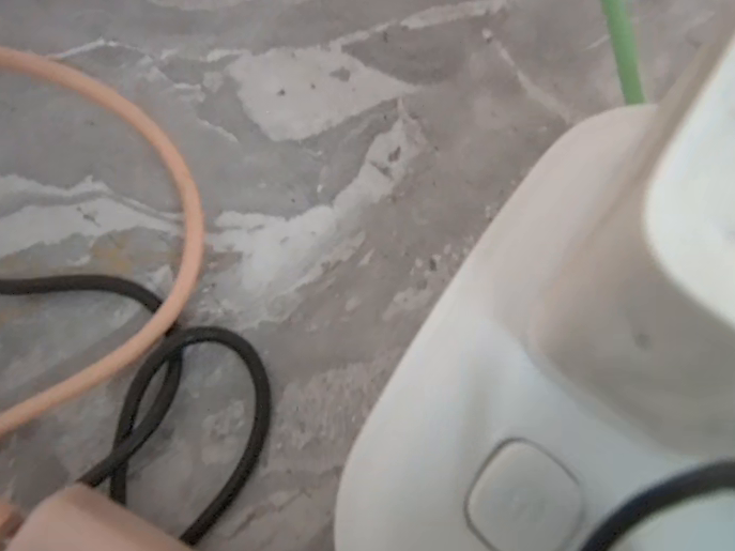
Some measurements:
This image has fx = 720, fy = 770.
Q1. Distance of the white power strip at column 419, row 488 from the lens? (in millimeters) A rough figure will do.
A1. 106

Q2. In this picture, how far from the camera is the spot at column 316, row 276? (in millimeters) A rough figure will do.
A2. 144

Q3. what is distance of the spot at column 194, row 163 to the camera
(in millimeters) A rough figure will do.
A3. 149

